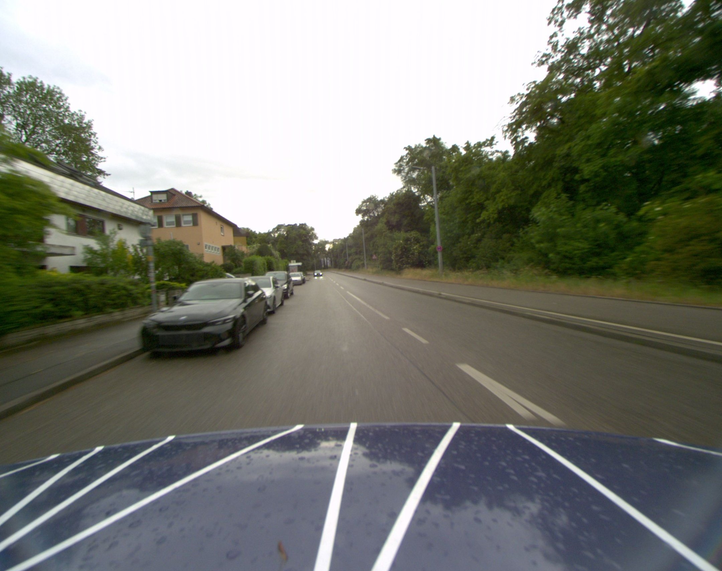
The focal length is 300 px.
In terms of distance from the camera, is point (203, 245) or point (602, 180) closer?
point (602, 180)

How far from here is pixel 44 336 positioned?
720cm

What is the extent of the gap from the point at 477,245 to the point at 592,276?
370 inches

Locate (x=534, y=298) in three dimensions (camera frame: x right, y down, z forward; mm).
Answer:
(6285, 461, 11215)

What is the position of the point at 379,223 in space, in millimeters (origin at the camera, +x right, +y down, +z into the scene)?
(4067, -14045, 67981)

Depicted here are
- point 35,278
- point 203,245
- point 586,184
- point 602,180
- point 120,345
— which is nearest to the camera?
point 120,345

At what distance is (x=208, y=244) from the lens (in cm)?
3258

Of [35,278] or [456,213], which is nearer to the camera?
[35,278]

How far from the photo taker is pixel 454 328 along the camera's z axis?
7.86 meters

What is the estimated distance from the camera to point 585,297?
401 inches

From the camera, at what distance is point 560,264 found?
13744 mm

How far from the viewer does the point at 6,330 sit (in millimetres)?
6204

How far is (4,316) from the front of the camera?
5.95 meters

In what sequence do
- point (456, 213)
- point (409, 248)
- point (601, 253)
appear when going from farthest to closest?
point (409, 248) > point (456, 213) > point (601, 253)

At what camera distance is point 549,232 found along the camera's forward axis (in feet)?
46.2

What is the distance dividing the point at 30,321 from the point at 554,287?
15.6 meters

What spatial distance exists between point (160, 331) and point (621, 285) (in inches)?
498

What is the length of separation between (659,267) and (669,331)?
16.6ft

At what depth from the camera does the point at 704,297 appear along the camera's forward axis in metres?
8.02

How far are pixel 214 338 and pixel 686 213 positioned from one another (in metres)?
13.8

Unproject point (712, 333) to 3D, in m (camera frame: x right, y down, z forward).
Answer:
(6.38, 0.86, 5.71)

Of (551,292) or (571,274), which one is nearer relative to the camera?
(551,292)

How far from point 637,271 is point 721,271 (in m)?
3.58
